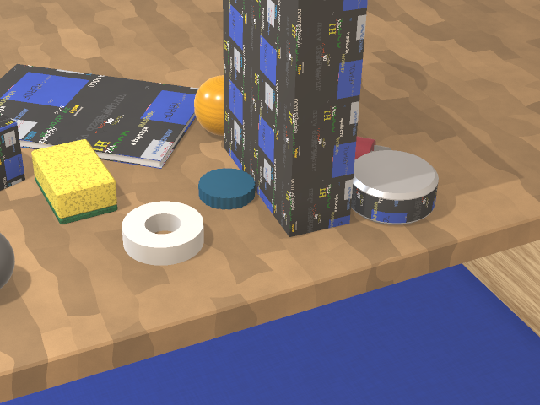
How far into the scene is the sponge at pixel (74,181), counting from the camera in centimeters? Leave out the unit.
86.1
Less than 200 cm between the lens and the book at pixel (98,113)?
Yes.
I'm trying to tell which is farther from the camera, the surface at (35,126) or the surface at (258,15).
surface at (35,126)
What's the distance to the surface at (504,349) from the camera position in centimeters? Leave out the unit.
180.4
Along the viewing direction, how far away is the cap at pixel (226,188) in centimeters? Leave out the unit.
89.7
Depth check: is the surface at (261,165) in front of the surface at (410,326) from the camera's point of view?
Yes.
